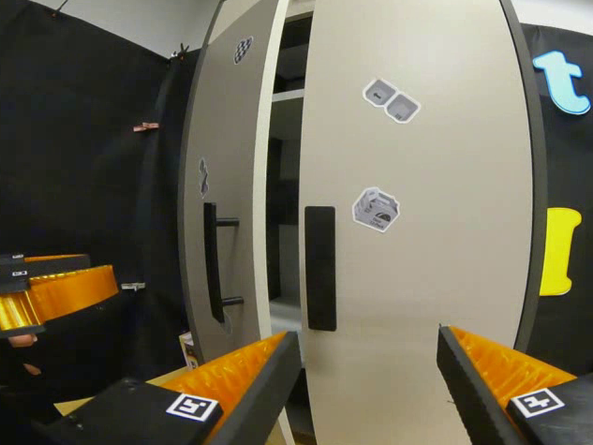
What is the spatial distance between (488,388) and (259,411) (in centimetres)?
8.1

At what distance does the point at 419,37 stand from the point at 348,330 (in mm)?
373

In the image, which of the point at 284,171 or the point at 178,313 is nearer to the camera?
the point at 284,171

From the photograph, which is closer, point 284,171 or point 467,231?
point 467,231

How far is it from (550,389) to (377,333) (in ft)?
0.810

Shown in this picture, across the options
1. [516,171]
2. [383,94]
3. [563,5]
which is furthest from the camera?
[563,5]

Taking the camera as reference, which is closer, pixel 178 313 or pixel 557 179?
pixel 557 179

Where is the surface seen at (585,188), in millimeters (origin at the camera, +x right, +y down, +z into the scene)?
(832, -94, 564)

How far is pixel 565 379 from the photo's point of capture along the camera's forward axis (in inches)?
2.27

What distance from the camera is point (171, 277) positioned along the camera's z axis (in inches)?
46.52

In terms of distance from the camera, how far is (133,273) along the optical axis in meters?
1.087

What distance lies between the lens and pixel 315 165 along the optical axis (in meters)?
0.300

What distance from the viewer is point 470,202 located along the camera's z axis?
0.807 feet

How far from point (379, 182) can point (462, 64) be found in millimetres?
172

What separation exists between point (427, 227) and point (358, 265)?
0.081 m

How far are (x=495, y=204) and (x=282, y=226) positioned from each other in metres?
0.544

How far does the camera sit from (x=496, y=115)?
228 millimetres

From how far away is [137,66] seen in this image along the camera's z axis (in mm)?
1001

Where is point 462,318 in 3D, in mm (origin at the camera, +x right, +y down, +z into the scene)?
(160, 116, 255)

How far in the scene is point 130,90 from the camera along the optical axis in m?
1.008

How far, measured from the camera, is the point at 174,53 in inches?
49.03

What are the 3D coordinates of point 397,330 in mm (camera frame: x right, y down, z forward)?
(99, 130, 281)

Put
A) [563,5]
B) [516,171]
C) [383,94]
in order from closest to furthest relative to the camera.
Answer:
[516,171], [383,94], [563,5]
